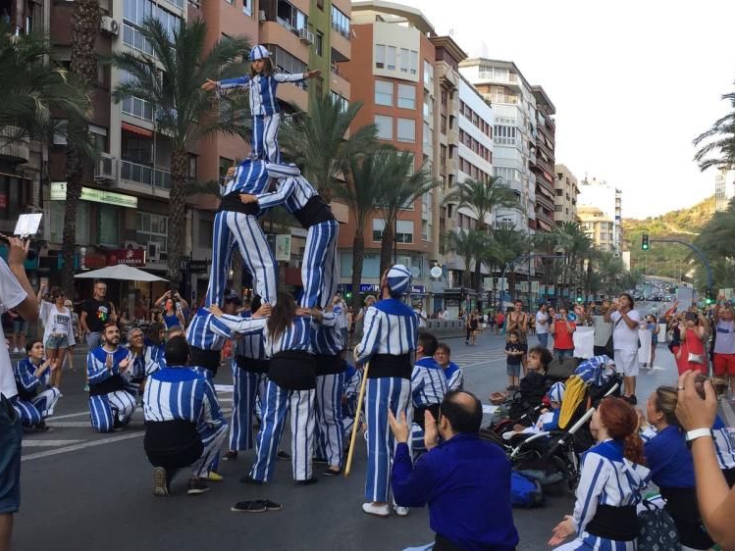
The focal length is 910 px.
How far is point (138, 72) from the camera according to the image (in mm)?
29494

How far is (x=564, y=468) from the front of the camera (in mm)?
8097

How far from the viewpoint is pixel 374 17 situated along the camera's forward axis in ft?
234

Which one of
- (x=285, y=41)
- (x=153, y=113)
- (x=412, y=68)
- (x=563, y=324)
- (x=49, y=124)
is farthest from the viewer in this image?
(x=412, y=68)

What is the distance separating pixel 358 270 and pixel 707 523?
44007 mm

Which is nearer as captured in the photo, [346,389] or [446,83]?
[346,389]

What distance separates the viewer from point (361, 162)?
43.4 metres

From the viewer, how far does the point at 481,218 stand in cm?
6765

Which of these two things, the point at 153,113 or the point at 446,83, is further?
the point at 446,83

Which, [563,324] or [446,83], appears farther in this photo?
[446,83]

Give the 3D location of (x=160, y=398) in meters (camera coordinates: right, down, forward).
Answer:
(-1.69, 1.01, 7.34)

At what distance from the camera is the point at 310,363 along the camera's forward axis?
25.8 feet

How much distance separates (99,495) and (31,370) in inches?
110

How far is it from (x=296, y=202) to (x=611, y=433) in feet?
14.8

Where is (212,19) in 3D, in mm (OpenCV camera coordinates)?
(-7181, -11890, 41622)

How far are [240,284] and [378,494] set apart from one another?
32329 mm

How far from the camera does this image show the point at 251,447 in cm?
942

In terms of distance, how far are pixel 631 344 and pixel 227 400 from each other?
652 centimetres

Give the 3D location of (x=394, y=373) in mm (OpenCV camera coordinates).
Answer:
(215, 767, 7134)

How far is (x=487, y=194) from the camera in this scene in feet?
220

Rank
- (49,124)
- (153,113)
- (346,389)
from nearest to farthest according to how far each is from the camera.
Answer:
1. (346,389)
2. (49,124)
3. (153,113)

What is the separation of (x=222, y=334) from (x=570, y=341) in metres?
13.0

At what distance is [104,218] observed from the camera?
36864 mm
